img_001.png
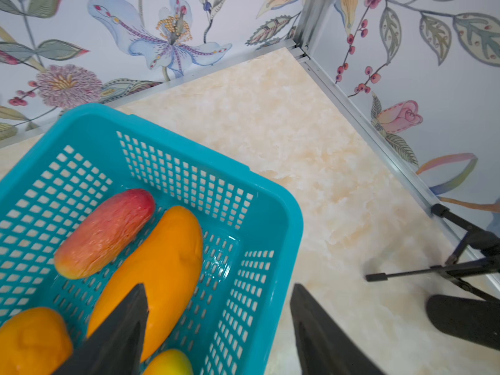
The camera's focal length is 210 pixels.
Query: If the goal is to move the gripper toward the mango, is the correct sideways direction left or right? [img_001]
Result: left
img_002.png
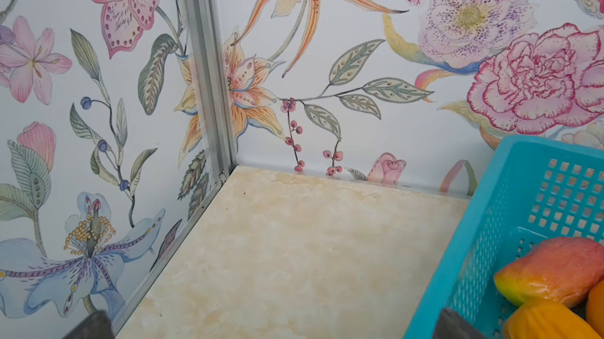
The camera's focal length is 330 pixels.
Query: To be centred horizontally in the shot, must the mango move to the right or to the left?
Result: left
